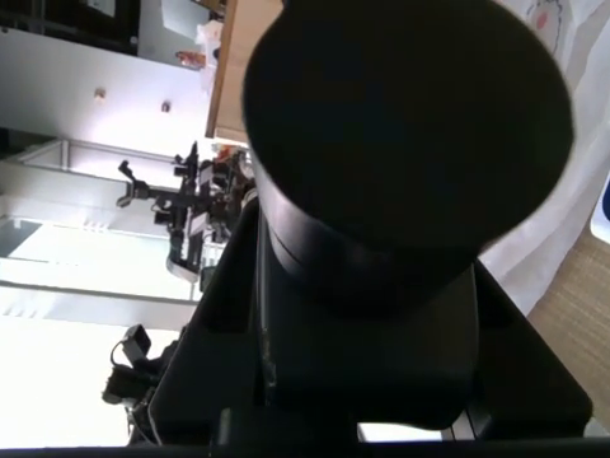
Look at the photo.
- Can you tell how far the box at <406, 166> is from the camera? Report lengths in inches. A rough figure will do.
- It's about 2 inches away.
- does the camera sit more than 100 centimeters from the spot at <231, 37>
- No.
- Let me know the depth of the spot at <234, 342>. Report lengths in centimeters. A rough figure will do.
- It's 8 centimeters away.
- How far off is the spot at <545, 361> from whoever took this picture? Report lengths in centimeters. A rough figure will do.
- Approximately 8 centimeters.
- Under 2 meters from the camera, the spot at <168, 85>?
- No.
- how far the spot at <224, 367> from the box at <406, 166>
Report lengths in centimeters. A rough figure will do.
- Roughly 5 centimeters.
